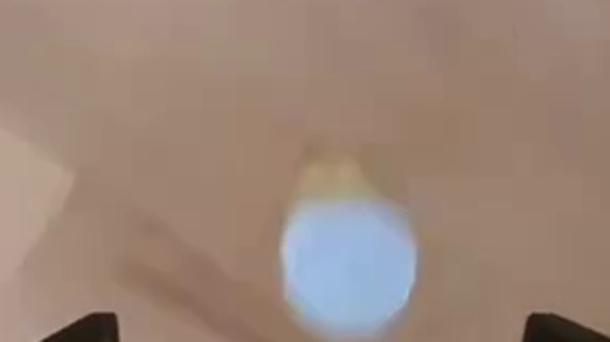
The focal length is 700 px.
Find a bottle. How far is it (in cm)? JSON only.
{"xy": [349, 271], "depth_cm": 13.7}
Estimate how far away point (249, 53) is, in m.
0.19
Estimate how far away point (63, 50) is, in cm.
19.2
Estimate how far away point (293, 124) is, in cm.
19.5
